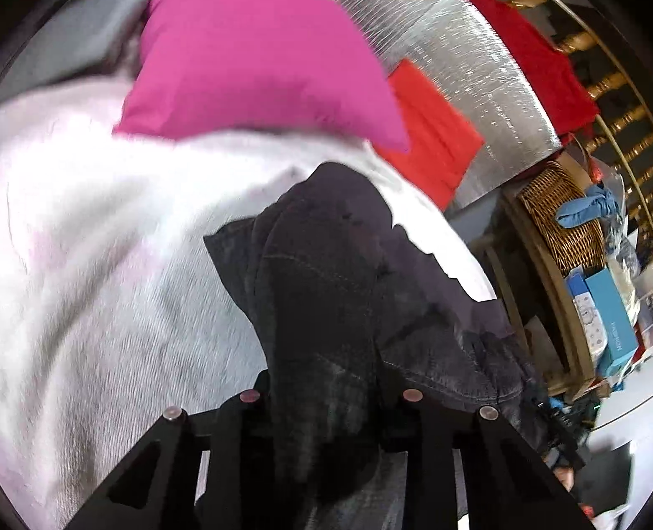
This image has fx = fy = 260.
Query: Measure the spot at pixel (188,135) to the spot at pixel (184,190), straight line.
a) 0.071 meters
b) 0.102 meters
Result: a
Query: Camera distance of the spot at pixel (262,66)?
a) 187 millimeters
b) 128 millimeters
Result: a
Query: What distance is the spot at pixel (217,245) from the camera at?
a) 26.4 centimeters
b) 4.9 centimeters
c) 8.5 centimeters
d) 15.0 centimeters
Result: d
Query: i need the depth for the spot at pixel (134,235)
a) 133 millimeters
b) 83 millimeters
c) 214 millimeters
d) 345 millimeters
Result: a
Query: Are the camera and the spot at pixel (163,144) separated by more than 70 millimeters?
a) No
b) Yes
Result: b
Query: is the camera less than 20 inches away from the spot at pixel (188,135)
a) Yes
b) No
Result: a
